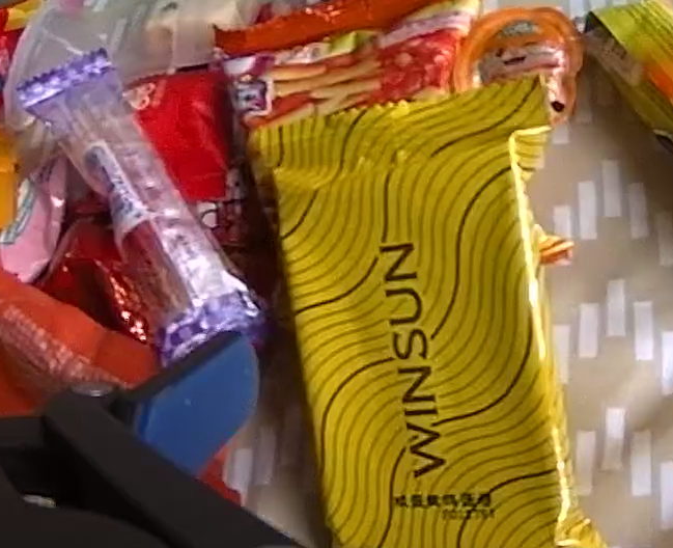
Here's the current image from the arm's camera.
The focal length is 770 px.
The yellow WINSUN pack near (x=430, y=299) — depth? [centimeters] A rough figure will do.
16 cm
